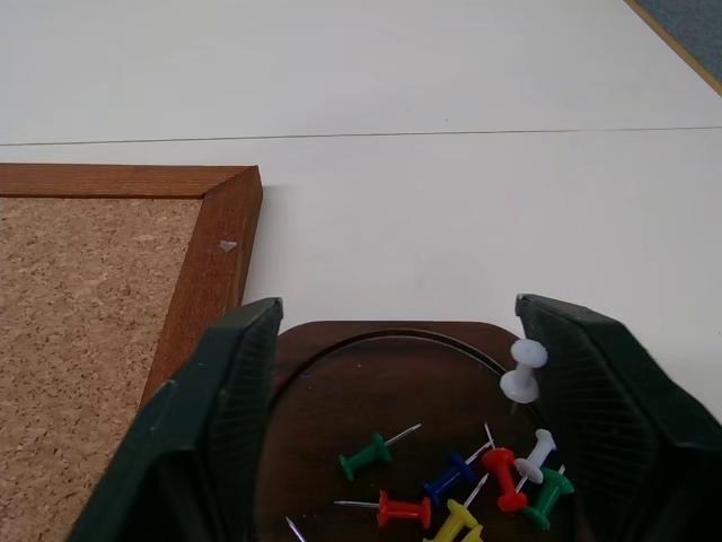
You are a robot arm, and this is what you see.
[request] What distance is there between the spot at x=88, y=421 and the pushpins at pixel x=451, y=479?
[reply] 10.7 centimetres
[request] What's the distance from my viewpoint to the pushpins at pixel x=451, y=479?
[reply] 12.8 centimetres
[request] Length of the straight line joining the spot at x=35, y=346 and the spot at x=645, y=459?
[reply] 16.6 centimetres
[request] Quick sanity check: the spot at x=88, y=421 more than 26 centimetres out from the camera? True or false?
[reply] false
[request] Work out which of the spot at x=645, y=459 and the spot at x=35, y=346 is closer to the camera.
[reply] the spot at x=645, y=459
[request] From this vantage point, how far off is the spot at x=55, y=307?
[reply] 15.2 centimetres
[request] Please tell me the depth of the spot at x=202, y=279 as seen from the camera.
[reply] 15.6 centimetres
